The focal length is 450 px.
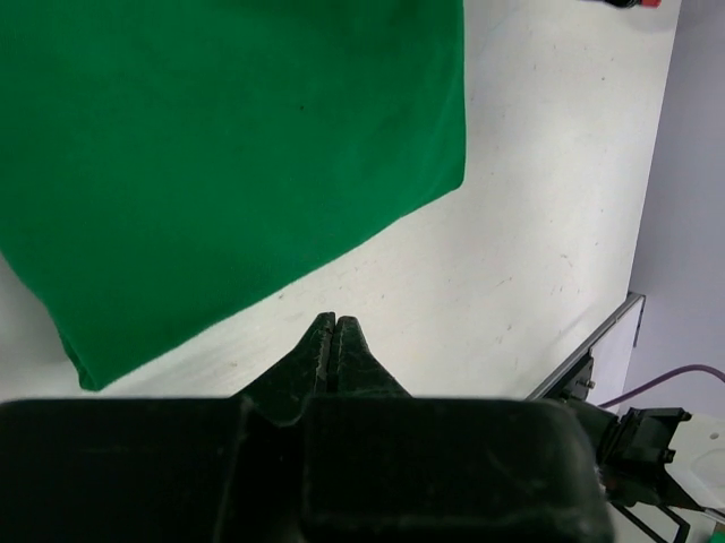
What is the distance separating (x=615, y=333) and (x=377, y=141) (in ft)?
1.889

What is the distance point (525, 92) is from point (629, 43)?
0.196m

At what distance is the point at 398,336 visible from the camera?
28.0 centimetres

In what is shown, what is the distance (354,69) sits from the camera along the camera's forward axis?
191 mm

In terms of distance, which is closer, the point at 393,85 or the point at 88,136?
the point at 88,136

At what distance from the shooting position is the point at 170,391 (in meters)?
0.183

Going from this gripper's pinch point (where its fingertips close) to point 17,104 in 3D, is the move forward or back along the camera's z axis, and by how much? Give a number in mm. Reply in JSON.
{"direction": "back", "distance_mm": 29}

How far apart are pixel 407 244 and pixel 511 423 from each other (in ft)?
0.764

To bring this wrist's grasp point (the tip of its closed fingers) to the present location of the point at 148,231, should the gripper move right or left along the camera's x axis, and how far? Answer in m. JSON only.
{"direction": "left", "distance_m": 0.063}

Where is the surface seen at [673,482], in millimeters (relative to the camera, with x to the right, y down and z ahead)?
(288, 186, 396)

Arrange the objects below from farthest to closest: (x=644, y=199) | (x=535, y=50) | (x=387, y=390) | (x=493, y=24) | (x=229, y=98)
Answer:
(x=644, y=199) → (x=535, y=50) → (x=493, y=24) → (x=229, y=98) → (x=387, y=390)

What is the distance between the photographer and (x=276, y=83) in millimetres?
170

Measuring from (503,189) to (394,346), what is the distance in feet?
0.470

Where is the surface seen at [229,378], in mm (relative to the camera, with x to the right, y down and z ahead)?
(-56, 46, 201)

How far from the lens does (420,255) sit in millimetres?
275

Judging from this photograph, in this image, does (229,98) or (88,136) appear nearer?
(88,136)

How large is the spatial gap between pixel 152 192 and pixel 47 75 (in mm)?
42

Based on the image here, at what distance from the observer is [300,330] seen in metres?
0.224

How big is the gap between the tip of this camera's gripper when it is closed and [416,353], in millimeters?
161

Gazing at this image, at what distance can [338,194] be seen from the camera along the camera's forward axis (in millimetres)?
201

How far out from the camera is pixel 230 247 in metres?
0.167

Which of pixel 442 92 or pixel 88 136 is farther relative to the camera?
pixel 442 92

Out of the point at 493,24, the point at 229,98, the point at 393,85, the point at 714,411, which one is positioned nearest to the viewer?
the point at 229,98

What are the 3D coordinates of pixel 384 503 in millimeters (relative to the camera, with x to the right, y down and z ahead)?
(2, 15, 30)

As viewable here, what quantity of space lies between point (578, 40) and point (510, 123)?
0.110m

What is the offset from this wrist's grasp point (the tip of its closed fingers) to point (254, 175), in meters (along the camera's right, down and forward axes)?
(-0.033, -0.055, 0.022)

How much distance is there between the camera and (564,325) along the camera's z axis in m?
0.484
